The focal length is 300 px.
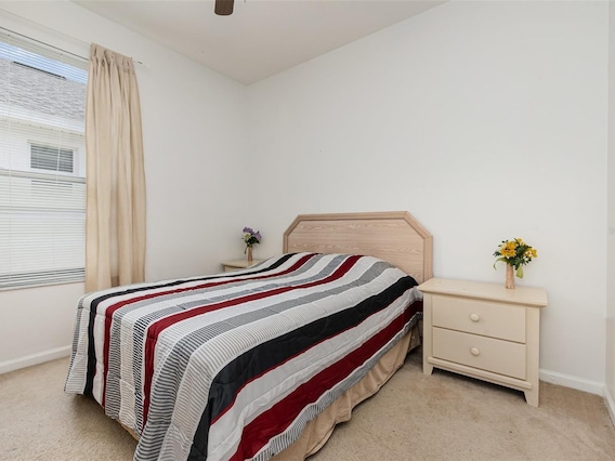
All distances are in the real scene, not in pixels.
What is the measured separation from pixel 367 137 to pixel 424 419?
223 cm

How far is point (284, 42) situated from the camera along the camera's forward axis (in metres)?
2.88

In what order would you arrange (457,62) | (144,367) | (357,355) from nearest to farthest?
(144,367) → (357,355) → (457,62)

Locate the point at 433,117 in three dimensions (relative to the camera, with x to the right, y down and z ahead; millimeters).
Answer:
(1020, -918, 2469)

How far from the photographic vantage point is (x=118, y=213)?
254 cm

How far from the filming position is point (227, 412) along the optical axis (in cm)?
96

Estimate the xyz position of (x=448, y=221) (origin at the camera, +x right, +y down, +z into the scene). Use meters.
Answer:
(1.11, -0.07, 2.41)

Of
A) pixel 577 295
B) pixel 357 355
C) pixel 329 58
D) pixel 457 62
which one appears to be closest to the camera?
pixel 357 355

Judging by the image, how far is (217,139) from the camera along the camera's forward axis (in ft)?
11.3

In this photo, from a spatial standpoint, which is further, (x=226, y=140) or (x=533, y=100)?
(x=226, y=140)

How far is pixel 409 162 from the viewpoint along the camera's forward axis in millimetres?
2592

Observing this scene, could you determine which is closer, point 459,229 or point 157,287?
point 157,287

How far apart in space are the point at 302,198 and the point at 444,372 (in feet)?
6.73

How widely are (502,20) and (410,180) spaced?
1.25 metres

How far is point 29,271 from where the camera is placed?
2.19m

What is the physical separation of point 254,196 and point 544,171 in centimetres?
279

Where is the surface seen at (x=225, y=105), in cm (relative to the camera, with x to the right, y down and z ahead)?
(-97, -147, 354)

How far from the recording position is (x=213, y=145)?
341cm

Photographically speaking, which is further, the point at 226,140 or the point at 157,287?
the point at 226,140

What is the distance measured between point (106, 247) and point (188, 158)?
1234 mm

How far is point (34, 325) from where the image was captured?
2207mm

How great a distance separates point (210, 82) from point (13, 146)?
1.93 meters

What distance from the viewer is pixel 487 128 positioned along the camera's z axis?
2.24 m
